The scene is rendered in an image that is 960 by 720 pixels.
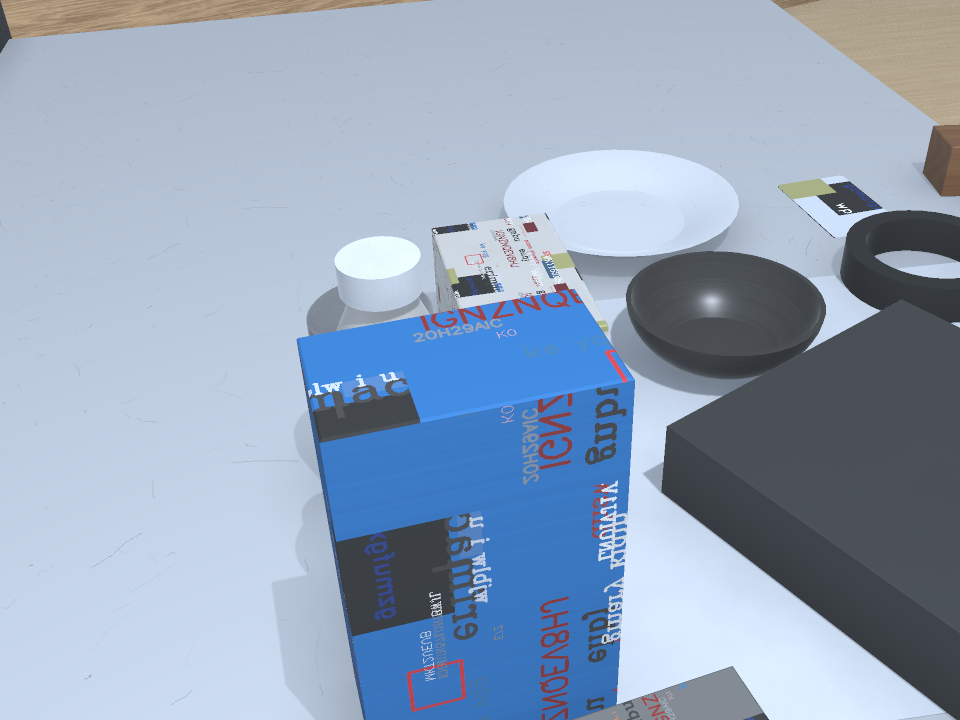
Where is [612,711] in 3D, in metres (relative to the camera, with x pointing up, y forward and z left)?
(-0.111, 0.330, -0.042)

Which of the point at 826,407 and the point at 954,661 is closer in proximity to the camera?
the point at 954,661

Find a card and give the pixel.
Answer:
[832,203]

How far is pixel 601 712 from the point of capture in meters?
0.330

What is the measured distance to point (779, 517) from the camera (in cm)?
44.9

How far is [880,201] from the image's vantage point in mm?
759

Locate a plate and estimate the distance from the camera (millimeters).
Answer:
(625, 202), 765 millimeters

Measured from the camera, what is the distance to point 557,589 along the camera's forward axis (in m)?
0.353

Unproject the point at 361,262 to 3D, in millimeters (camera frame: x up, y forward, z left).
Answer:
(34, 361, 41)

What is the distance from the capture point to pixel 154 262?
0.729 metres

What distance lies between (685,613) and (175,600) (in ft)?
0.751

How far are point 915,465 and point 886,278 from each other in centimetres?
20.0

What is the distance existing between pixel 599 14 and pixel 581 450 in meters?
0.916

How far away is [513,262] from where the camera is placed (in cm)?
58.4

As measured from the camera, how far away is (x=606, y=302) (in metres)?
0.663

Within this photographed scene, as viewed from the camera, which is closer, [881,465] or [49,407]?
[881,465]

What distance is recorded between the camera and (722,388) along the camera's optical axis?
58.5 centimetres

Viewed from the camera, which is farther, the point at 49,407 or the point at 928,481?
the point at 49,407

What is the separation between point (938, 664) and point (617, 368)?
199mm
